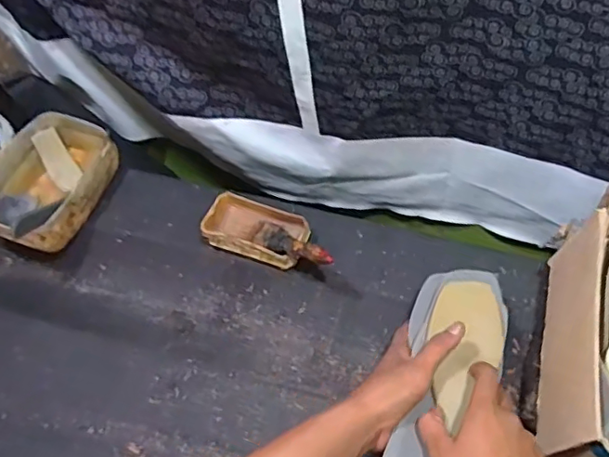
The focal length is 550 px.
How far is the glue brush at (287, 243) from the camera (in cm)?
67.6
